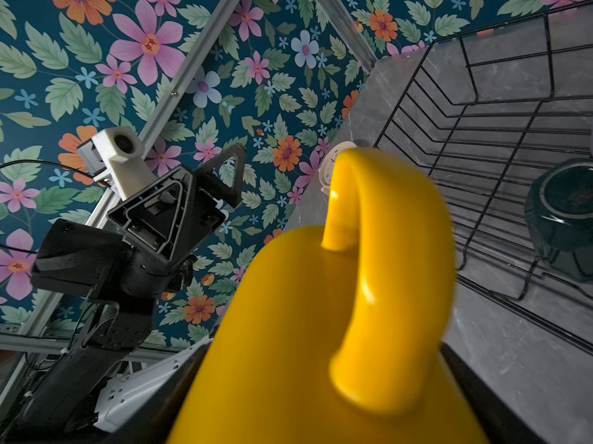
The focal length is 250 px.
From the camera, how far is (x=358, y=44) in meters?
0.73

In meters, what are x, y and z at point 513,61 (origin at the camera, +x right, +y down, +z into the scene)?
(0.383, -0.265, 0.392)

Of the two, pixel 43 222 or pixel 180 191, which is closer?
pixel 180 191

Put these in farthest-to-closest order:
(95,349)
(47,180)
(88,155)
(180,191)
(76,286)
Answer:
(47,180) > (95,349) > (76,286) > (88,155) > (180,191)

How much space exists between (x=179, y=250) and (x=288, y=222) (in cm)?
50.4

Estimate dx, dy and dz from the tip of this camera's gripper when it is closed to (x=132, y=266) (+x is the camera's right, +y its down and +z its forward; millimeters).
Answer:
(-193, 0, 211)

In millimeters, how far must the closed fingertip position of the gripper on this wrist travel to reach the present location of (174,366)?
376

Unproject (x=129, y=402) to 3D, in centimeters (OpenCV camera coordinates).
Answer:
(-23.1, 23.6, 38.4)

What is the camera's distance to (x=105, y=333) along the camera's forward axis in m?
0.32

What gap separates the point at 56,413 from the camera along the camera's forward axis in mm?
366

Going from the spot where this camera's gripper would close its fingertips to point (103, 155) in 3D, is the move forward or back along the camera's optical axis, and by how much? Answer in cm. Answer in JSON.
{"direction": "forward", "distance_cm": 17.1}

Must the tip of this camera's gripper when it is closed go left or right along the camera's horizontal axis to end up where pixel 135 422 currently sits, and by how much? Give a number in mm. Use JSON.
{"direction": "left", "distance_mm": 47}

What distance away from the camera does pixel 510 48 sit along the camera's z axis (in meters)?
0.41

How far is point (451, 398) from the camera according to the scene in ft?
0.19

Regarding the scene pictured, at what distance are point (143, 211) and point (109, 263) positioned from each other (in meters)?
0.10

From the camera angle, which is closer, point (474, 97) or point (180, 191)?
point (180, 191)

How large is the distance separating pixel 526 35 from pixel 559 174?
395 mm

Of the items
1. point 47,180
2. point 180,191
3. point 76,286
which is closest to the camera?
point 180,191

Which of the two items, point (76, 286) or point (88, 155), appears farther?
point (76, 286)

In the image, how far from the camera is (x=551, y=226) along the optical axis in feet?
0.61

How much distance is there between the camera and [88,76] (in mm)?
539

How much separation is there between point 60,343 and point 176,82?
0.61 m

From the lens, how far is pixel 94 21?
0.52 m

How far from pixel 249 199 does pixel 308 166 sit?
0.700 feet

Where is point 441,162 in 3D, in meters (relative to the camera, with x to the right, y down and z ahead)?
(0.267, -0.103, 0.427)

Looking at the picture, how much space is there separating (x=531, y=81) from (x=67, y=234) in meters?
0.66

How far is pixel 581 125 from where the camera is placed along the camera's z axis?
287 mm
